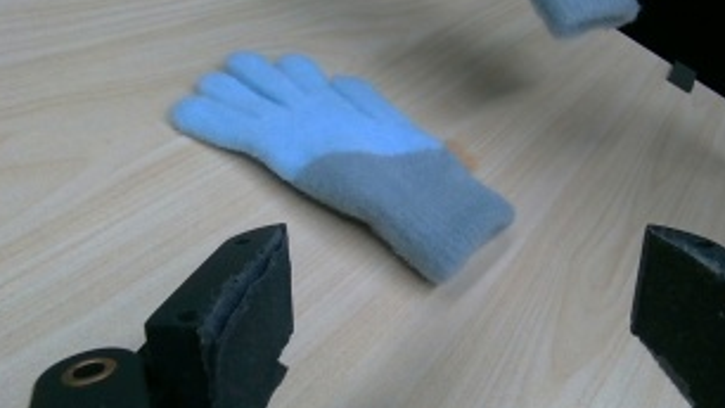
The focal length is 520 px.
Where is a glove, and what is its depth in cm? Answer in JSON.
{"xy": [316, 124], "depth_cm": 20.5}
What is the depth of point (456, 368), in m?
0.166
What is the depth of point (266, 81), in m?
0.216
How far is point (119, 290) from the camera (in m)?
0.145
